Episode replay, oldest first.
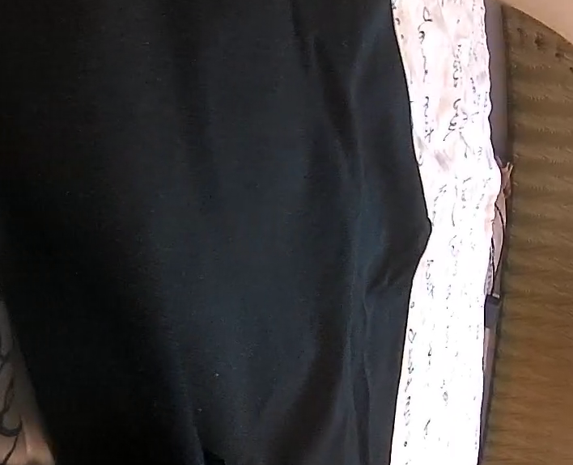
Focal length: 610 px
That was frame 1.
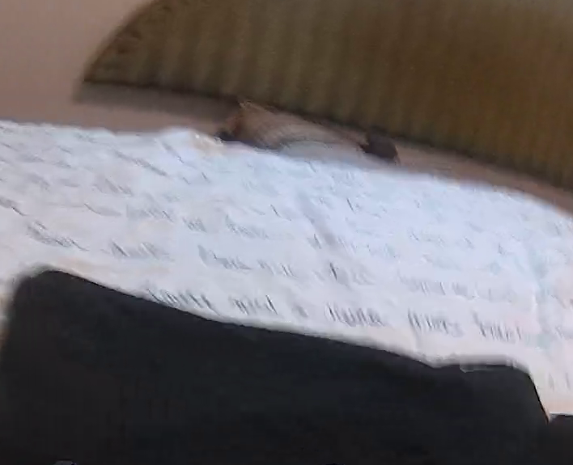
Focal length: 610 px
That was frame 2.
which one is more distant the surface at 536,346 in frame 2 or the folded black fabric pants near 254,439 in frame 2 the surface at 536,346 in frame 2
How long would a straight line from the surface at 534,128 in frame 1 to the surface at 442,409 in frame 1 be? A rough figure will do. approximately 1021 mm
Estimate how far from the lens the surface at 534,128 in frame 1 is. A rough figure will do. approximately 1354 mm
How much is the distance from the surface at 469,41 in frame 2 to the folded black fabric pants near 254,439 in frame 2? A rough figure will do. approximately 1589 mm
